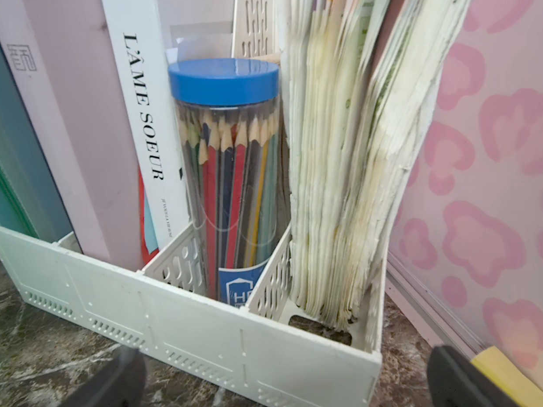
Tell me the horizontal and vertical moves to align the end effector with the white file organiser at (310, 376). Use inches. Reply in plain English.
0.7 inches to the right and 3.4 inches down to line up with the white file organiser at (310, 376).

Before approaching the blue-lidded pencil jar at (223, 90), how far must I move horizontally and vertically to be lined up in inches? Reply in plain English.
About 1.3 inches to the left and 2.6 inches up.

Am I to the right of the yellow block, meaning I should slide left?
Nope.

How much more forward travel do the fingers need to be level with the yellow block in inches? Reply in plain English.
4.5 inches along the approach axis.

find the forward offset of the white file organiser at (310, 376) from the fingertips along the gripper's pointing direction
Use inches. Reply in plain English.
2.2 inches.

how far forward must the claw go to be level with the blue-lidded pencil jar
Use inches. Reply in plain English.
4.0 inches in the pointing direction.

